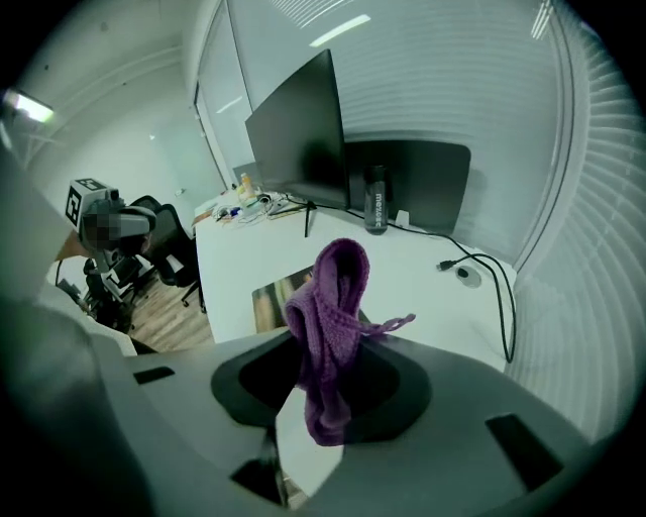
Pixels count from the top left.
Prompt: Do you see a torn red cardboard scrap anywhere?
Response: No.

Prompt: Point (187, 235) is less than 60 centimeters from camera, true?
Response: No.

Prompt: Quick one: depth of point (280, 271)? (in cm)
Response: 40.1 centimeters from the camera.

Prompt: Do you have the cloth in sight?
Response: Yes.

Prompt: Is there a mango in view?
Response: No.

